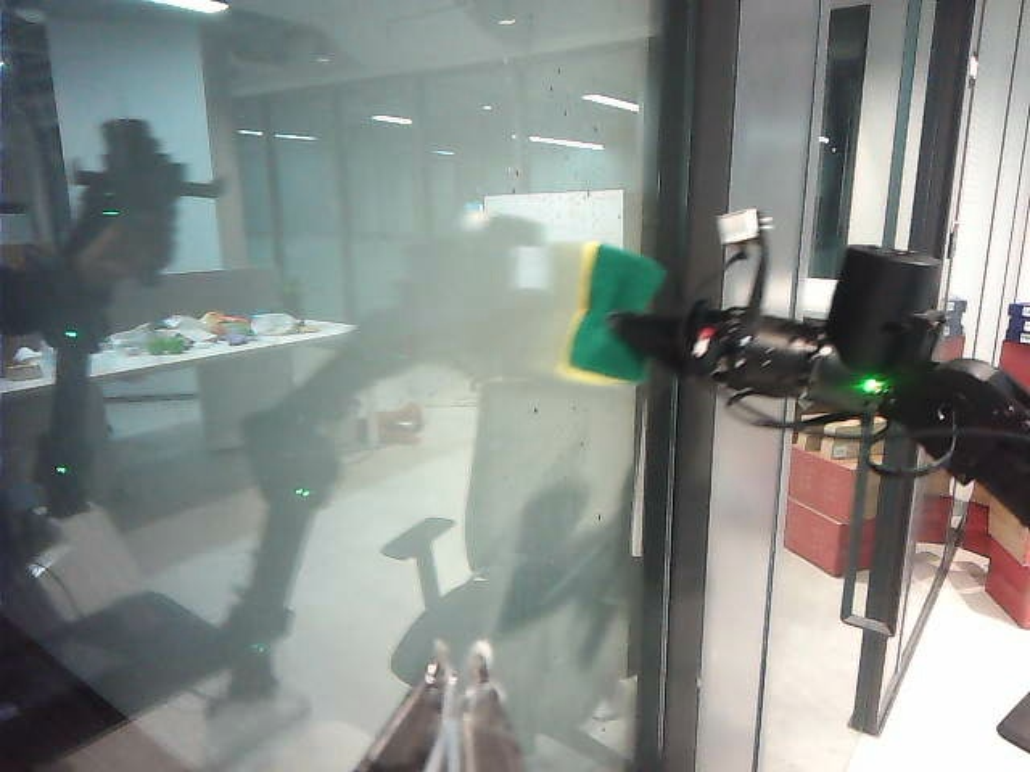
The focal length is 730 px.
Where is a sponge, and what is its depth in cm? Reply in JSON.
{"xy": [620, 280], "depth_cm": 59.1}
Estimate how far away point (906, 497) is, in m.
1.726
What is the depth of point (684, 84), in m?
0.713
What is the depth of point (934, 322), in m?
0.480
